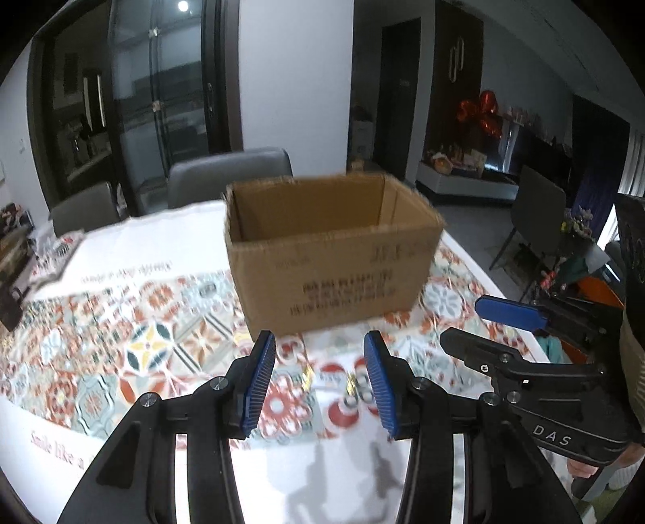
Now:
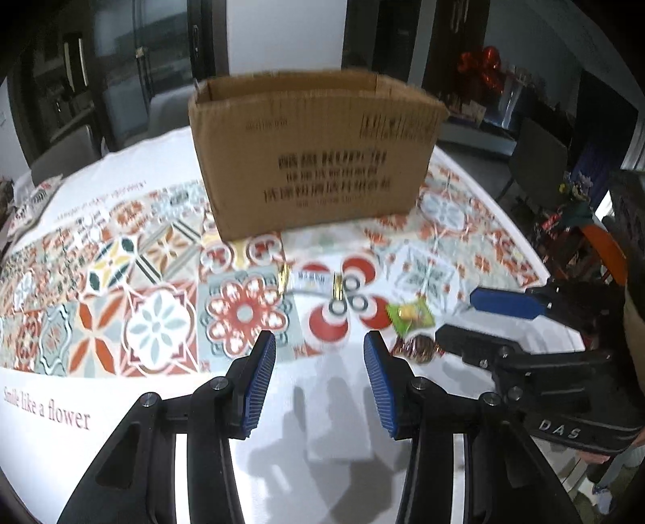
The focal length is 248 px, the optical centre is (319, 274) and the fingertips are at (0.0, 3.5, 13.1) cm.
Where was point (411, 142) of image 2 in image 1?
[415, 257]
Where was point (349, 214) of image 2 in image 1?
[360, 316]
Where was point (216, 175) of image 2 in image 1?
[251, 297]
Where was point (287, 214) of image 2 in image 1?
[309, 322]
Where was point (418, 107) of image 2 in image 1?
[421, 231]
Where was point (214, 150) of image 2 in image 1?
[249, 281]
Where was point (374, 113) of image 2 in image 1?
[383, 244]
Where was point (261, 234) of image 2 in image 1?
[285, 335]
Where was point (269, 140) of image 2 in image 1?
[295, 273]
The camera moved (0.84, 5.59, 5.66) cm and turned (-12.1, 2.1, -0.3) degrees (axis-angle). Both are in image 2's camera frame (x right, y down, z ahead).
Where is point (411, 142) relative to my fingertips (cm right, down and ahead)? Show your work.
In image 1: (415, 257)
Lens distortion: too large to triangulate
Estimated depth ≈ 20.6 cm
Right of the camera ≈ 9.0 cm
Down from the camera ≈ -12.9 cm
Offset = (right, down, depth) − fingertips = (9.0, -12.9, 20.6) − (0.0, 3.5, 13.1) = (9.0, -16.4, 7.5) cm
Between the fingers? no
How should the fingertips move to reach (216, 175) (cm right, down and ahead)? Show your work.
In image 1: (251, 297)
Lens distortion: too large to triangulate
Estimated depth ≈ 18.5 cm
Right of the camera ≈ -8.7 cm
Down from the camera ≈ -8.3 cm
Offset = (right, down, depth) − fingertips = (-8.7, -8.3, 18.5) − (0.0, 3.5, 13.1) = (-8.7, -11.8, 5.4) cm
Between the fingers? no
